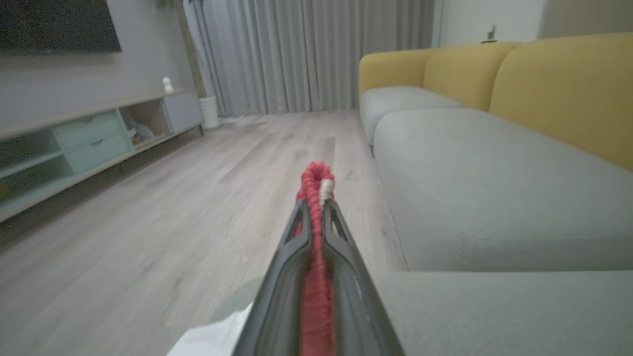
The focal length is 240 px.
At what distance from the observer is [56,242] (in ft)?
3.616

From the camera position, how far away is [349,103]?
3.407m

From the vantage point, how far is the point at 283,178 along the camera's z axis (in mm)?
1524

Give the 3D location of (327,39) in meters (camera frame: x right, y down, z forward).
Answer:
(0.124, -1.956, 3.072)

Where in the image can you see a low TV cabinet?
(89,138)

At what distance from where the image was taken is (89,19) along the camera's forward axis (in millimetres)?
1635

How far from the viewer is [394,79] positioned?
94.57 inches

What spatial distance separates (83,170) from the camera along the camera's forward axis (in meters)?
1.410

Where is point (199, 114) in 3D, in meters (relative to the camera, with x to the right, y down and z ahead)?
(-1.255, -0.811, 2.539)

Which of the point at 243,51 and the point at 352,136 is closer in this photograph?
the point at 352,136

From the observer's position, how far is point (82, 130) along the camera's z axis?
1.401 metres

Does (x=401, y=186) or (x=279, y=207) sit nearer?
(x=401, y=186)

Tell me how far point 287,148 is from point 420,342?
75.85 inches

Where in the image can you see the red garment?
[314,182]

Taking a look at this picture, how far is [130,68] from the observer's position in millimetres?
2096

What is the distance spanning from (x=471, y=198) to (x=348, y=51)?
125.64 inches

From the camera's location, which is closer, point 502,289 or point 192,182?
point 502,289

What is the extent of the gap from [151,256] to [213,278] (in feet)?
1.119

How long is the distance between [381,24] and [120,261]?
11.434 feet
